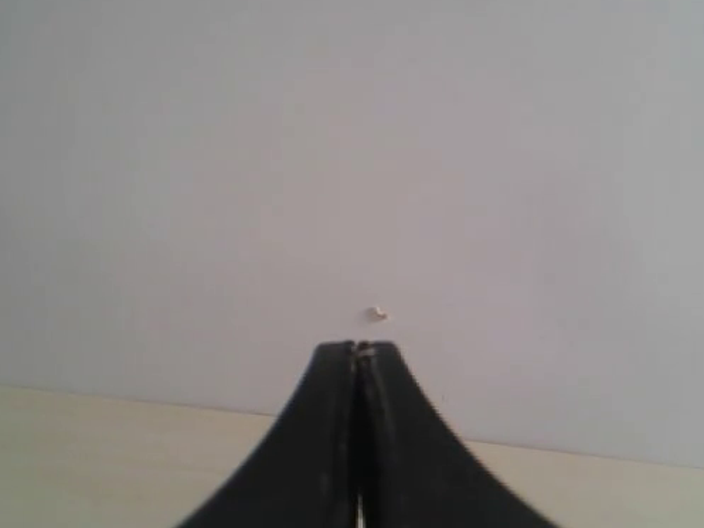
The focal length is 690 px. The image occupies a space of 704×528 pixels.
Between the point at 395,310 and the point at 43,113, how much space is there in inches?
14.59

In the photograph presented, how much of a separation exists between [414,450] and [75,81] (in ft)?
1.92

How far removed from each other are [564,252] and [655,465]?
283 mm

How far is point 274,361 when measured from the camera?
2.311 ft

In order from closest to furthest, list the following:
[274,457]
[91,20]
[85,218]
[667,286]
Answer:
[274,457], [91,20], [85,218], [667,286]

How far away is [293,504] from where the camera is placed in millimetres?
73

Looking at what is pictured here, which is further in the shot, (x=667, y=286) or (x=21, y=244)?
(x=667, y=286)

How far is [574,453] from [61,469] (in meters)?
0.52

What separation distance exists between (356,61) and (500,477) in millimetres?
426

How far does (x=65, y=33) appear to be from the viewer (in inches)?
22.43

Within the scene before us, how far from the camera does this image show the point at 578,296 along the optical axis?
0.71m

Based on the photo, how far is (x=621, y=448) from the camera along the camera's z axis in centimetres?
79.0

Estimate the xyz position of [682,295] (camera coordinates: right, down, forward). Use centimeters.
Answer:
(33.8, 3.1, 72.7)

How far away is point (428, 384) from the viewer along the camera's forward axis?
73.5 cm

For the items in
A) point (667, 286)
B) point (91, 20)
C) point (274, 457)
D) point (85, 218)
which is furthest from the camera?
point (667, 286)

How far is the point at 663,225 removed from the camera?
2.286 feet

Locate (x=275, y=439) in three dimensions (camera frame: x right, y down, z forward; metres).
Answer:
(-0.009, 0.021, 0.087)

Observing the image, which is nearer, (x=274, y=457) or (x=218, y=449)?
(x=274, y=457)

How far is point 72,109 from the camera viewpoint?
1.947ft

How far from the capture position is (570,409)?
0.77 metres

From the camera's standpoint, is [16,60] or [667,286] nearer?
[16,60]

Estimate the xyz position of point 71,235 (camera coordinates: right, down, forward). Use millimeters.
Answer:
(-254, -26, 634)

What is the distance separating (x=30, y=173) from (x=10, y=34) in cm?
11.8
